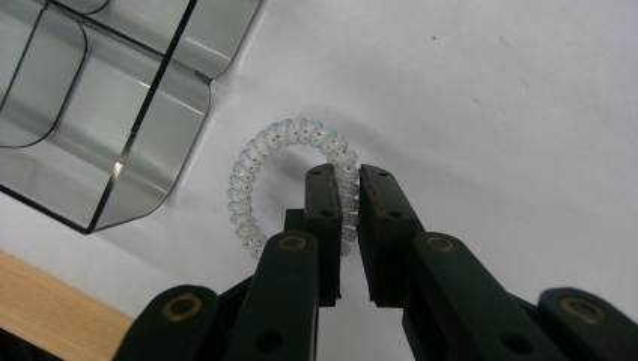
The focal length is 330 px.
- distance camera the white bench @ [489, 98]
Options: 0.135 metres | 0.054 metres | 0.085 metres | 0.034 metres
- 0.135 metres
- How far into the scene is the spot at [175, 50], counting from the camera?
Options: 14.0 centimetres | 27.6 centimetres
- 14.0 centimetres
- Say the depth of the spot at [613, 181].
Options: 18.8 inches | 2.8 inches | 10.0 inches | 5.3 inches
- 5.3 inches
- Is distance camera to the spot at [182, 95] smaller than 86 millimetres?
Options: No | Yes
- No
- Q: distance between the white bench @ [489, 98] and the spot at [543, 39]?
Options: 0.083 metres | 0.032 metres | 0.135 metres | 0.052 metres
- 0.032 metres
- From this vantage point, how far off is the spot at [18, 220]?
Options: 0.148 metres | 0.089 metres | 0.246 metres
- 0.148 metres
